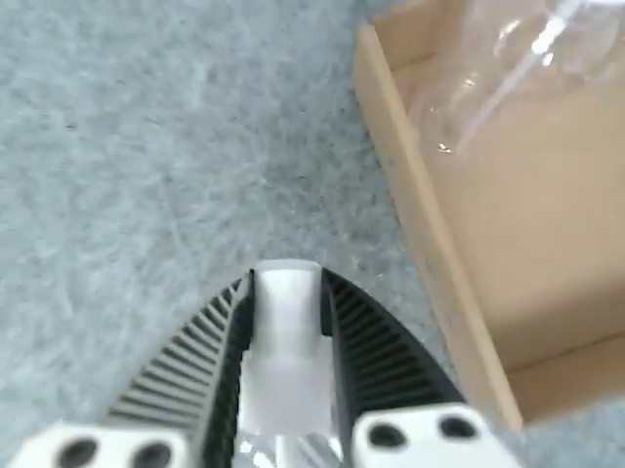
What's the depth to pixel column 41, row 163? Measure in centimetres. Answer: 21 cm.
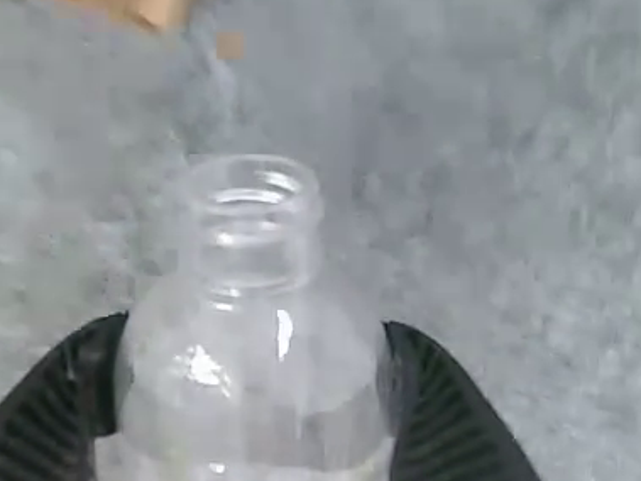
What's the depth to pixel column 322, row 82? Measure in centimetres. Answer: 21 cm.
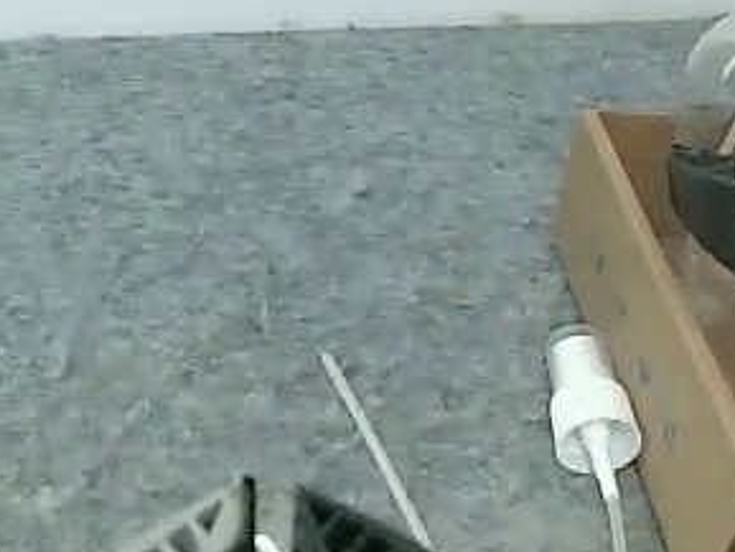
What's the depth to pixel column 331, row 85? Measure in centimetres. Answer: 47 cm.
